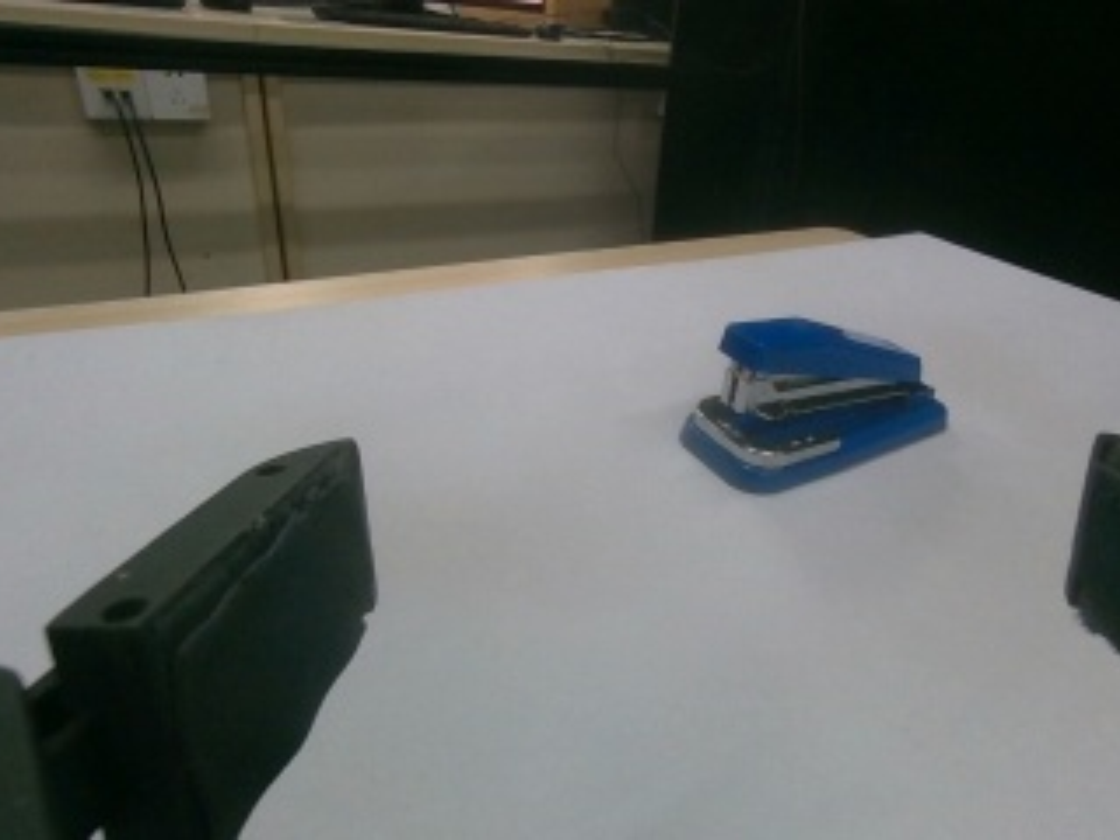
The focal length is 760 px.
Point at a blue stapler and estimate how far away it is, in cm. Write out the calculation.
Location: (827, 400)
Edge pixels: (680, 436), (903, 352)
Apparent size = sqrt((903 - 680)^2 + (436 - 352)^2) = 238 px
Actual size: about 11.0 cm
Distance from the camera = focal length * actual size / apparent size = 760 * 11.0 / 238 = 35.1 cm
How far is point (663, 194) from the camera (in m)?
1.66
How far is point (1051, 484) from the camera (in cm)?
34.4
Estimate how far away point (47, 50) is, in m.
1.05
